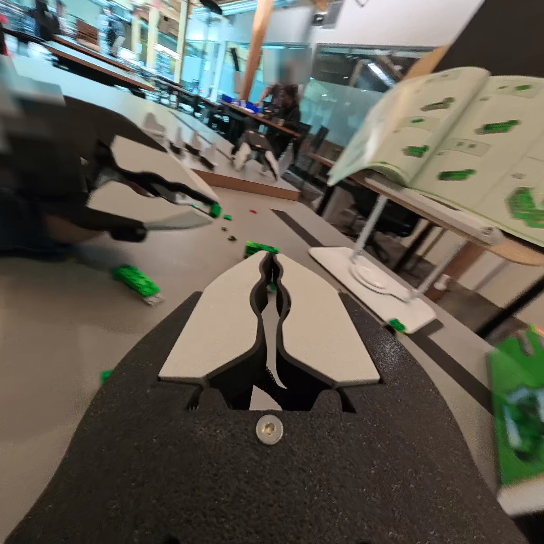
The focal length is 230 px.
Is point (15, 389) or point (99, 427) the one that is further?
point (15, 389)

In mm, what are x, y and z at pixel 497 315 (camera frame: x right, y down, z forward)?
(1120, 216, 1133)

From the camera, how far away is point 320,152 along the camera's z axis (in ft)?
16.097

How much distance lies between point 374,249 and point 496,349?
2341mm

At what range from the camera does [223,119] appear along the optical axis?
13.397ft

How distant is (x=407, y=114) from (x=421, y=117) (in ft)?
0.075

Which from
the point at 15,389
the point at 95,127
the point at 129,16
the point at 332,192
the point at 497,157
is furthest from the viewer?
the point at 129,16

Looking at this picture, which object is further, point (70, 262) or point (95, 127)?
point (70, 262)

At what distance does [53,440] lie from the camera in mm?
128

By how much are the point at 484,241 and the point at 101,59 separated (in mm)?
3891

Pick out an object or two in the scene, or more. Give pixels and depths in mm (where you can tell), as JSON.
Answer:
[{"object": "open instruction booklet", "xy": [441, 141], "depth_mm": 334}, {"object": "green box", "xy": [518, 412], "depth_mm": 235}, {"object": "green plate assembly", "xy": [135, 279], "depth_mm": 223}, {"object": "green build", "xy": [260, 248]}]

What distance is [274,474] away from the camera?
43mm

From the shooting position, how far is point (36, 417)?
0.133 m

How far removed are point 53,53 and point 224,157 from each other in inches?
85.42

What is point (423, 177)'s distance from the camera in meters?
0.339

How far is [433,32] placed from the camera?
3.140m

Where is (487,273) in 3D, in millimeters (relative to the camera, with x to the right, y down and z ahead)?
(2672, 19, 2833)

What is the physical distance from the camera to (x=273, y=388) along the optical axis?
19.8 cm
